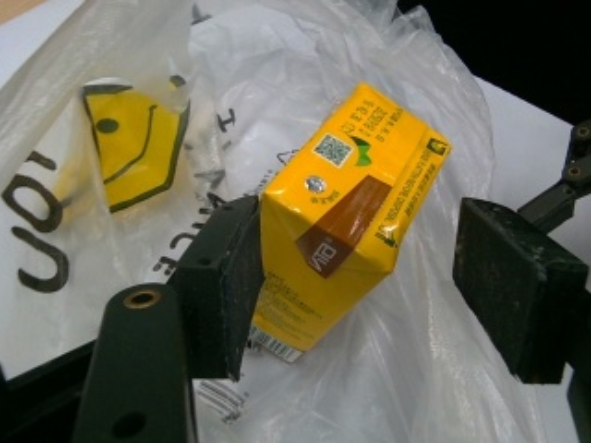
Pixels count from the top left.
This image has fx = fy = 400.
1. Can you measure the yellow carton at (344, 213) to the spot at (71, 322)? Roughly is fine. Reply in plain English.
The segment joining the yellow carton at (344, 213) and the spot at (71, 322) has a length of 130 mm.
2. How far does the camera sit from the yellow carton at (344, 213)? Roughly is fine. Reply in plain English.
Measured from the camera, the yellow carton at (344, 213) is 105 mm away.
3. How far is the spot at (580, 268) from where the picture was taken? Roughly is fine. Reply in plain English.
From the lens, the spot at (580, 268) is about 66 mm away.
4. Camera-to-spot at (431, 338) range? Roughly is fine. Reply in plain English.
The distance from the camera to the spot at (431, 338) is 205 mm.
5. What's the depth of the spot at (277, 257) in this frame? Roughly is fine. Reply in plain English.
The camera's distance to the spot at (277, 257) comes out to 124 mm.
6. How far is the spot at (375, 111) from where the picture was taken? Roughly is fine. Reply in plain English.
From where the picture was taken, the spot at (375, 111) is about 128 mm away.
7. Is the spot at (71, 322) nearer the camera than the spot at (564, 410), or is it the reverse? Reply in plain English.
When the spot at (71, 322) and the spot at (564, 410) are compared by distance to the camera, the closer is the spot at (71, 322).
